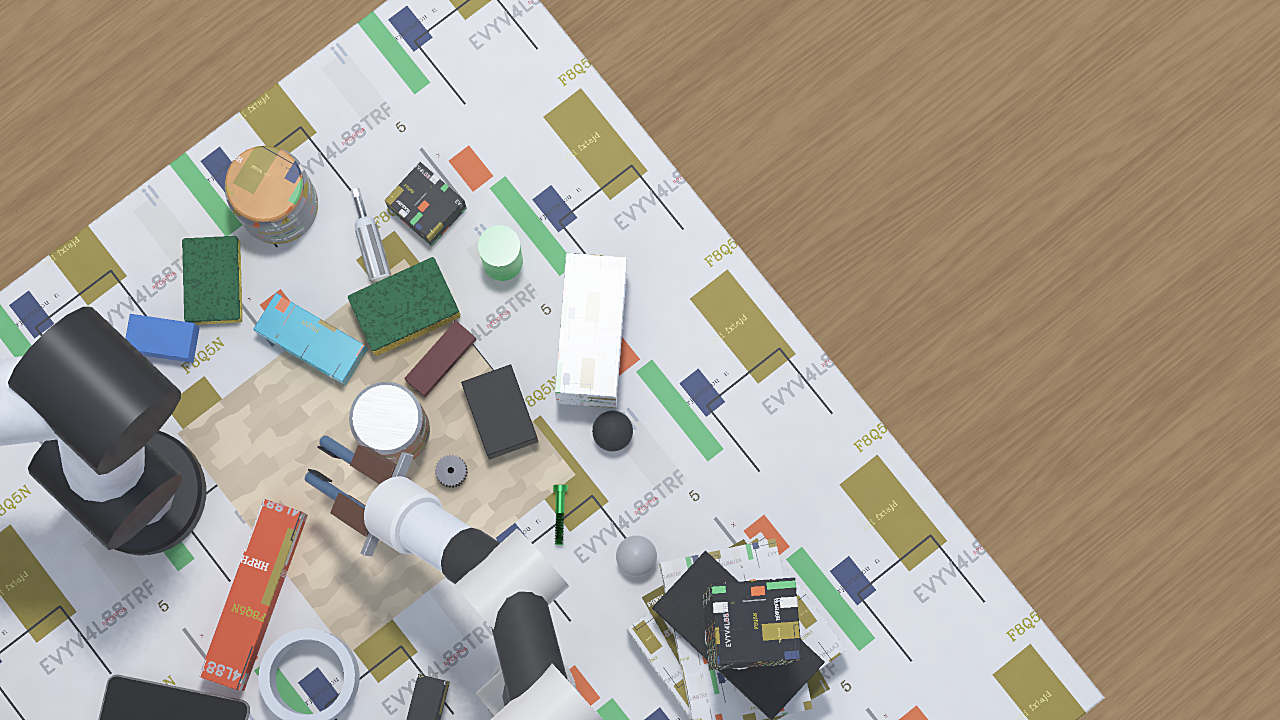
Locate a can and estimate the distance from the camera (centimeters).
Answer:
(389, 420), 242.6 centimeters

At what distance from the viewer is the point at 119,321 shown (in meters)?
2.549

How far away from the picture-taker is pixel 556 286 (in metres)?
2.560

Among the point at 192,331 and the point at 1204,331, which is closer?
the point at 192,331

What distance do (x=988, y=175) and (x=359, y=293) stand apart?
1297 mm

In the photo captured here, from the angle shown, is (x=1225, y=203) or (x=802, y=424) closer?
(x=802, y=424)

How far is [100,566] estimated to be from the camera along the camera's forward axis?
251.1cm

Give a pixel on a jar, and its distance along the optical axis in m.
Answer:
(271,194), 2.458 m

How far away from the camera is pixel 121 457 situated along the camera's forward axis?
2087 millimetres

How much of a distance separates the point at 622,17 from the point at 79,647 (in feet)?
4.697

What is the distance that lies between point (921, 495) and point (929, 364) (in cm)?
96.1

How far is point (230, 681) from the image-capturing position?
96.73 inches

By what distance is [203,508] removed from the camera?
8.247 feet

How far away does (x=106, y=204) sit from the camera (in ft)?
11.472

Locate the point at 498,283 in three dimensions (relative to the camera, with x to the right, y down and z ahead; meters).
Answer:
(-0.150, -0.081, 2.560)

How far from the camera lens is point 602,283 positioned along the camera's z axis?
247.1 cm

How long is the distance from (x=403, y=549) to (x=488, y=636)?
26.8 centimetres

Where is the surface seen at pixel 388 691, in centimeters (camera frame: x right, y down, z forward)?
(-26.0, 34.3, 249.5)
